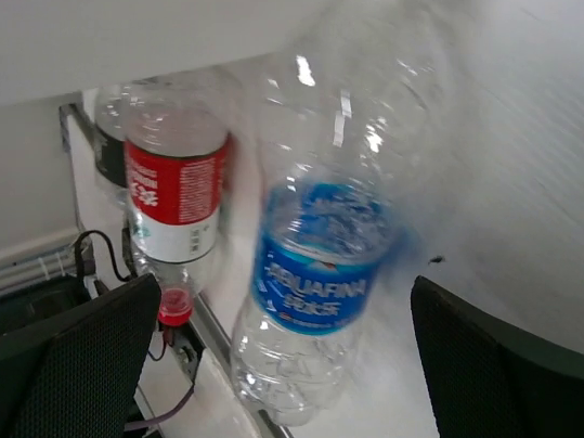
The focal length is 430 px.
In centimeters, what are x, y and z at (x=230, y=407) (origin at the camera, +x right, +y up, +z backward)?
(-6.4, -19.5, -43.4)

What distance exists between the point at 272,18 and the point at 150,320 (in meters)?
0.127

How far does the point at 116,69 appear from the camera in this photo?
153mm

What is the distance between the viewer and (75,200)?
0.778 metres

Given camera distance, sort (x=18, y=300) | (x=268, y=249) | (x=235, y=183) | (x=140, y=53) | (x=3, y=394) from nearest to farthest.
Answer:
(x=3, y=394)
(x=140, y=53)
(x=268, y=249)
(x=235, y=183)
(x=18, y=300)

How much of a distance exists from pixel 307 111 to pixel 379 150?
0.049 m

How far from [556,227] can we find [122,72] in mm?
159

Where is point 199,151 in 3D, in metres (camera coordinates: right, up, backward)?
(-0.056, 0.041, -0.262)

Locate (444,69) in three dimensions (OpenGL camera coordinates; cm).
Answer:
(5.5, 5.3, -15.1)

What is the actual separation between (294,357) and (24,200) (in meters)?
0.683

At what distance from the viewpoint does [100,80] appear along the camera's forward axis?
0.506ft

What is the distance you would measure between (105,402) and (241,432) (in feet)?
1.194

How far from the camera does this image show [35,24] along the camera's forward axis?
0.115m

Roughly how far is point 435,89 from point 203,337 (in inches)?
14.20

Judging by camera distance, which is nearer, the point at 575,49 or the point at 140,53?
the point at 575,49

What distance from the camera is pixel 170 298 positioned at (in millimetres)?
360

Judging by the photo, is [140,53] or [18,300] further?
[18,300]

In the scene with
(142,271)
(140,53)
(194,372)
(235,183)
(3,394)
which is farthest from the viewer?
(194,372)

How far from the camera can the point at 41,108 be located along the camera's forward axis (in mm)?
616

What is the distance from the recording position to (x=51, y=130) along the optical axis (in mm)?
648

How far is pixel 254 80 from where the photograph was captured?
24.2 centimetres

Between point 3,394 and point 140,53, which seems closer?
point 3,394

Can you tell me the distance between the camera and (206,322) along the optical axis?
42.7 cm
